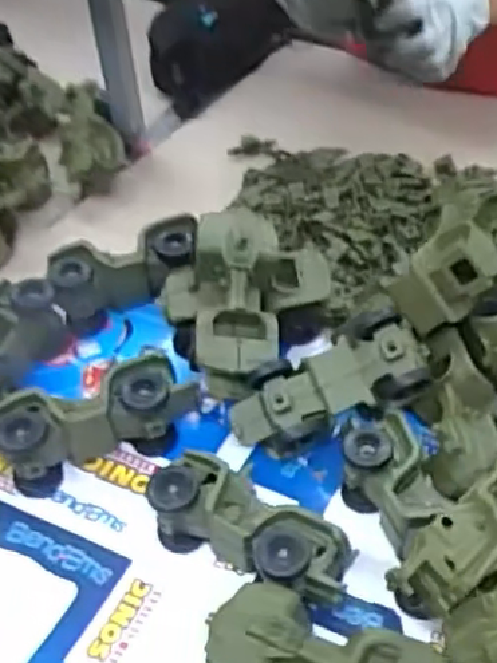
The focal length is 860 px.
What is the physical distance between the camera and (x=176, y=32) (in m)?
1.247

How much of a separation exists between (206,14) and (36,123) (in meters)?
0.276

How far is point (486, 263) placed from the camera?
77.4 centimetres

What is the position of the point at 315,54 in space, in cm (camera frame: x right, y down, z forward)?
(10.3, -41.8, 132.1)

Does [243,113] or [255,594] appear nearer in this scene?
[255,594]

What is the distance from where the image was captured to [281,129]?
4.019 ft

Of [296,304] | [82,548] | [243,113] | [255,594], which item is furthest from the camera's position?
[243,113]

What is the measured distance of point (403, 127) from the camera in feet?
3.956

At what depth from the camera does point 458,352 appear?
0.810 m

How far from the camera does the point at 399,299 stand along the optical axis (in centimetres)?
82.2

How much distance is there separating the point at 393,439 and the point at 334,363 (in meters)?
0.093

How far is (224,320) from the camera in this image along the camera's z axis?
0.825 m

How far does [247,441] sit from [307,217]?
327mm

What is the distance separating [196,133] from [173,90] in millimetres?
75

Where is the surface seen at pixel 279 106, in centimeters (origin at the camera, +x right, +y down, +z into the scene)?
(4.6, -32.3, 125.8)

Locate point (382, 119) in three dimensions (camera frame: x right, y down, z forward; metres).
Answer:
(0.191, -0.300, 1.223)

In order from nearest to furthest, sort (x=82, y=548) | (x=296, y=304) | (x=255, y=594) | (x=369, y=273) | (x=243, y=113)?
(x=255, y=594)
(x=82, y=548)
(x=296, y=304)
(x=369, y=273)
(x=243, y=113)

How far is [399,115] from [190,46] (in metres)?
0.310

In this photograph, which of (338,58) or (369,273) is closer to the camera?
(369,273)

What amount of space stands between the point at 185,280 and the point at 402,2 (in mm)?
371

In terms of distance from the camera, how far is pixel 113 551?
759 millimetres

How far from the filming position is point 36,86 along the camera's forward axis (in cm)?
114.1

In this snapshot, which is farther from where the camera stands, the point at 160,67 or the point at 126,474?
the point at 160,67
